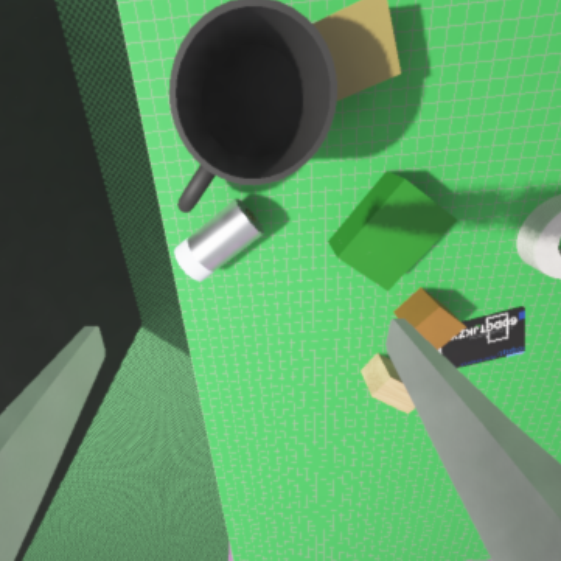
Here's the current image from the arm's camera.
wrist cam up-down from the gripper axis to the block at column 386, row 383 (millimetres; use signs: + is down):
+156
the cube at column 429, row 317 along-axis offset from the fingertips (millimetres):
130
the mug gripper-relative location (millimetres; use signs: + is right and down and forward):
+6, -68, +166
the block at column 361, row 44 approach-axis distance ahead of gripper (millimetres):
129
